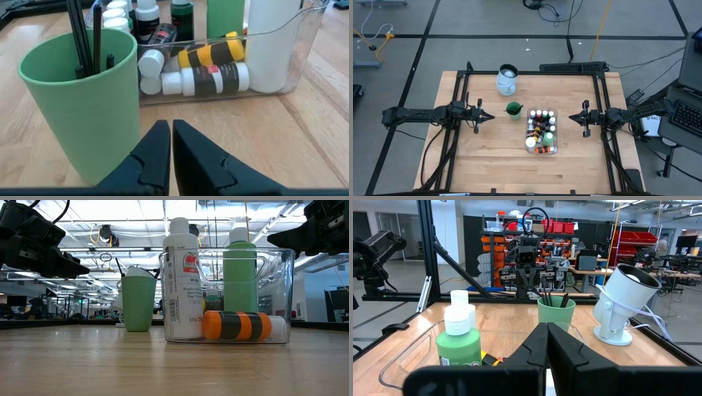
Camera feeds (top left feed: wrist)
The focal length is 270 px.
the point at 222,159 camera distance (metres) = 0.07
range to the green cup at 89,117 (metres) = 0.18
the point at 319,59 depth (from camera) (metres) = 0.40
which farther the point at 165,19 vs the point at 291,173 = point at 165,19
